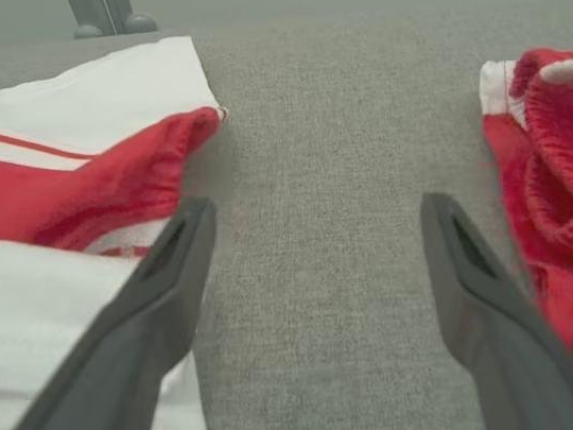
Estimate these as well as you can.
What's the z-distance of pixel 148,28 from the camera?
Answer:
68.3 centimeters
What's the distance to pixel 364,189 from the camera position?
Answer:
21.7 centimeters
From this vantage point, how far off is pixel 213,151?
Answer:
24.1 centimeters
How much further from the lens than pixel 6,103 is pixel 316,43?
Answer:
4.7 centimeters
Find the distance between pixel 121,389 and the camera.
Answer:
7.0 centimeters
